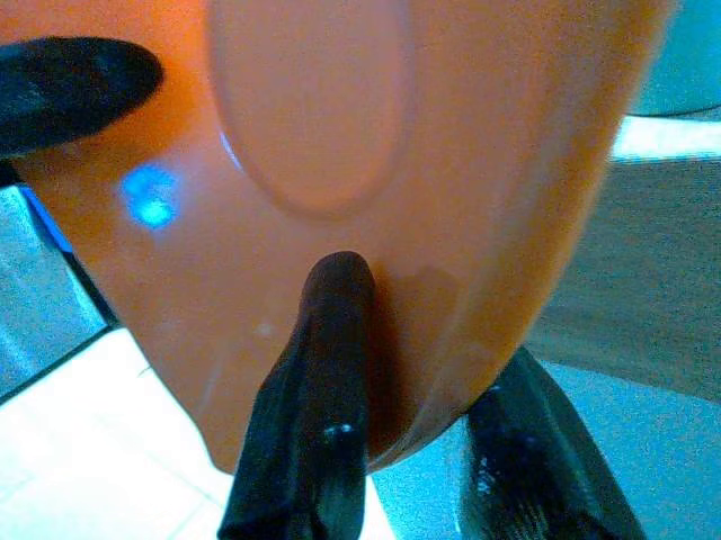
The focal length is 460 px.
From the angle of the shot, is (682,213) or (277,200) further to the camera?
(682,213)

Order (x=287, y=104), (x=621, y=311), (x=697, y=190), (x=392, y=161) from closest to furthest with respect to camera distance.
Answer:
(x=392, y=161) < (x=287, y=104) < (x=697, y=190) < (x=621, y=311)

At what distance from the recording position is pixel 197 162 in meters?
0.167

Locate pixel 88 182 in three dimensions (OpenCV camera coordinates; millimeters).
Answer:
(-97, -29, 165)

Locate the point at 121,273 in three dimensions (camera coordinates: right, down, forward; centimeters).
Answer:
(-8.8, 0.4, 17.0)

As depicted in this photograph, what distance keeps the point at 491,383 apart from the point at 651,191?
0.270 m

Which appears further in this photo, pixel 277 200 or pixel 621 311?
pixel 621 311

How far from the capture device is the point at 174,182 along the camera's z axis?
0.552ft

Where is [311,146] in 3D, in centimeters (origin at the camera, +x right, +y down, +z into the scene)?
(-1.4, -3.5, 13.7)

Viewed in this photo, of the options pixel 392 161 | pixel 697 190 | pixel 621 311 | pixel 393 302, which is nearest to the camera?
pixel 393 302

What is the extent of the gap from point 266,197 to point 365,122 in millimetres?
50

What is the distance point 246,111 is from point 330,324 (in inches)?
4.38

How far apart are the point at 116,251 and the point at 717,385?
1.342 ft

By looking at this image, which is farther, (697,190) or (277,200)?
(697,190)

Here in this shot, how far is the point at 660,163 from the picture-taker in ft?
0.869

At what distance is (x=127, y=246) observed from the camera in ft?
0.558

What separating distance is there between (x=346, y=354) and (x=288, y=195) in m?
0.093

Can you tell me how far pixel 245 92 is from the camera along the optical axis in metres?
0.154

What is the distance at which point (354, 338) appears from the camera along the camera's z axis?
0.220ft

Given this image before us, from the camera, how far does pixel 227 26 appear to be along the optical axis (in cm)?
15.0

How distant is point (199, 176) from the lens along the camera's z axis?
0.546 feet

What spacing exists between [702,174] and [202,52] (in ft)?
0.873

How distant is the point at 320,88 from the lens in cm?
12.9
